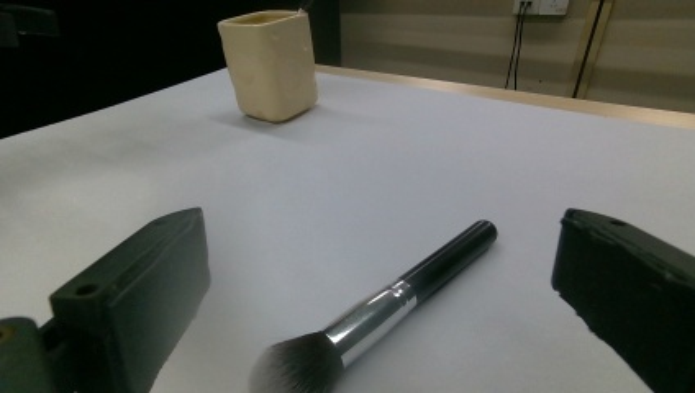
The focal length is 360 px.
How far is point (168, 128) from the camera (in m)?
0.436
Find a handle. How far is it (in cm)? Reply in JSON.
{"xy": [435, 271], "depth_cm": 19.3}
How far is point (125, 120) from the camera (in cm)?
47.5
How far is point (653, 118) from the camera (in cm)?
38.9
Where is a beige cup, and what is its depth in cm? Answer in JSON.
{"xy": [266, 36], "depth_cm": 35.8}
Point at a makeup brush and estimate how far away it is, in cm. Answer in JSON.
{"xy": [300, 365], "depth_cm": 14.6}
